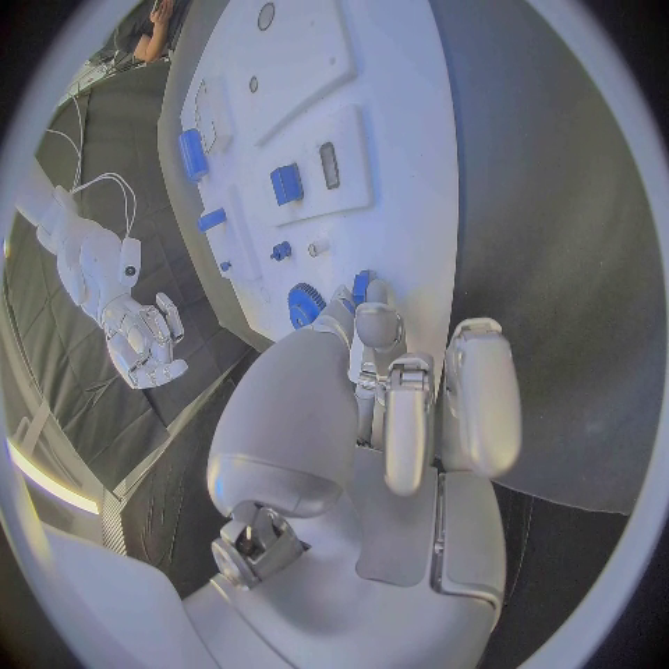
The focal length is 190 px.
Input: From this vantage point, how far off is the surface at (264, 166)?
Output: roughly 14.1 cm
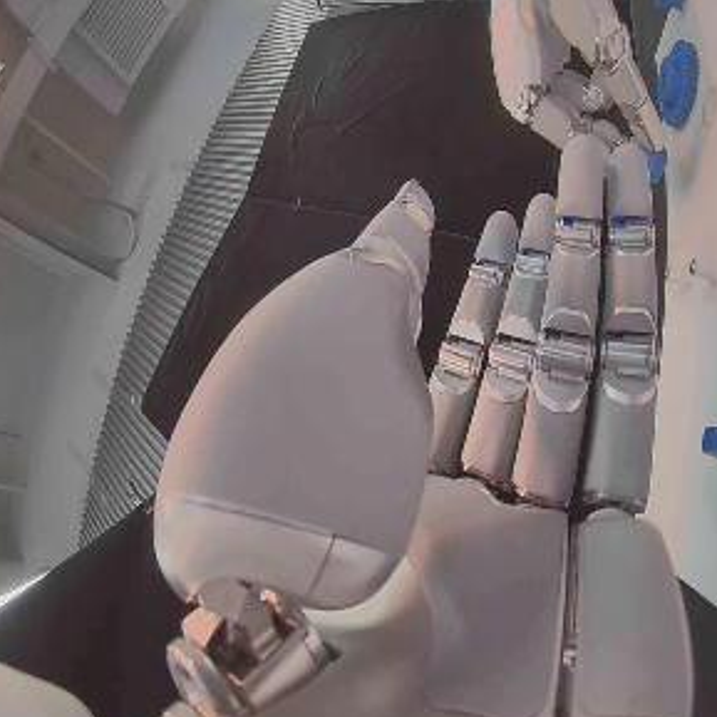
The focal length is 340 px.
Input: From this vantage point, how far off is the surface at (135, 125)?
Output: roughly 161.9 cm
